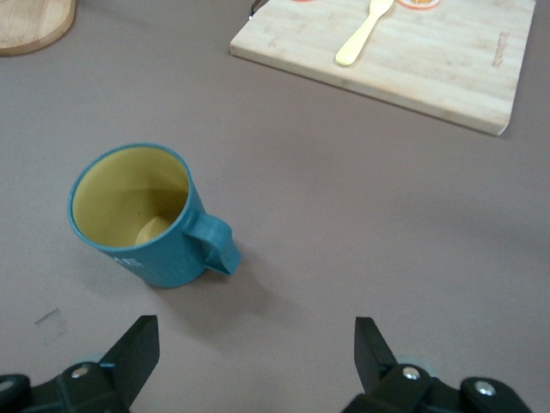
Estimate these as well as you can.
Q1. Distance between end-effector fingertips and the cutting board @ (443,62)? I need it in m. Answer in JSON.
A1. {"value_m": 0.382}

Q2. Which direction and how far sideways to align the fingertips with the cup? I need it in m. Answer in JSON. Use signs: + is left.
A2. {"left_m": 0.109}

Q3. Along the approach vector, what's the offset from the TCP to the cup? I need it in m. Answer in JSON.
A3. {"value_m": 0.121}

